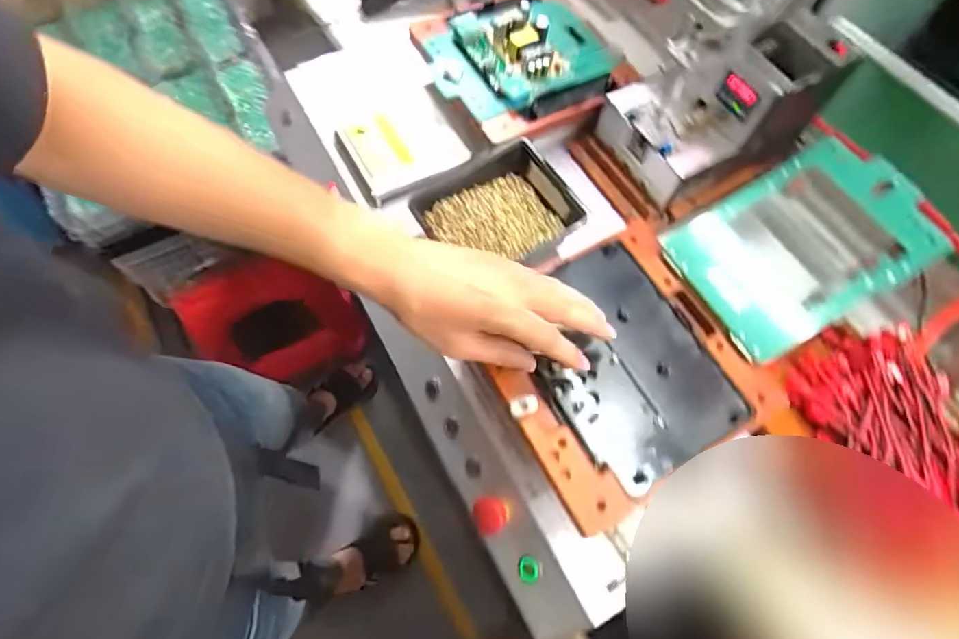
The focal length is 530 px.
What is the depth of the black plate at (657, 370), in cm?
44.4
